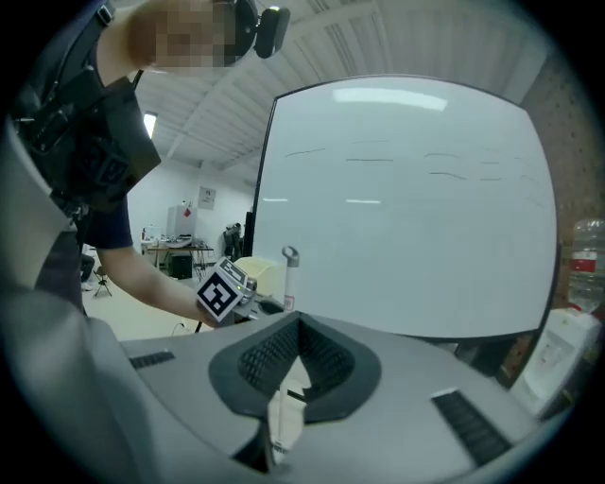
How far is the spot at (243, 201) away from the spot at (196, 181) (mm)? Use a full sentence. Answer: The distance of the spot at (243, 201) from the spot at (196, 181) is about 1574 millimetres.
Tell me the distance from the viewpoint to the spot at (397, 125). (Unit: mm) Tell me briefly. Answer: The spot at (397, 125) is at a depth of 307 millimetres.
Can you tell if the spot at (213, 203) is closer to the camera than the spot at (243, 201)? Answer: yes
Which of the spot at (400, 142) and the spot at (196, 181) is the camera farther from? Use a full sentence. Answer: Between the spot at (196, 181) and the spot at (400, 142), the one that lies farther from the camera is the spot at (196, 181).
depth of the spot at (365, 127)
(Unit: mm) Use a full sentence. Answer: The estimated depth of the spot at (365, 127) from the camera is 349 millimetres.
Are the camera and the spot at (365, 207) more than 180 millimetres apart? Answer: yes
